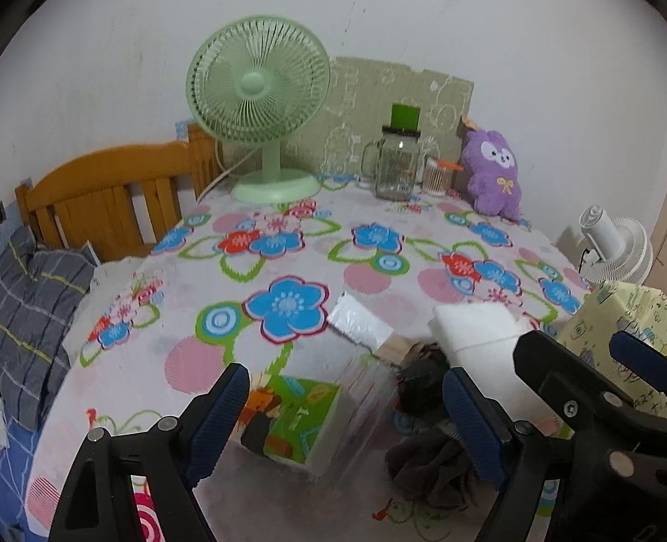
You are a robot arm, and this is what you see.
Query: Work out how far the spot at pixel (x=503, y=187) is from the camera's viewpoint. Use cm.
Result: 47.9
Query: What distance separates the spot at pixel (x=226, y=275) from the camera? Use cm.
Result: 29.9
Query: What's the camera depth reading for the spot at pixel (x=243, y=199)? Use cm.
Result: 47.5
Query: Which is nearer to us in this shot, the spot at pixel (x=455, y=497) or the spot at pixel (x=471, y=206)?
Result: spot at pixel (x=455, y=497)
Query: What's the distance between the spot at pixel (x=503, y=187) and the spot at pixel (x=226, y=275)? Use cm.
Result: 52.8
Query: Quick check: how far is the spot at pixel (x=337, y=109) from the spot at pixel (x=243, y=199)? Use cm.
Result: 28.4
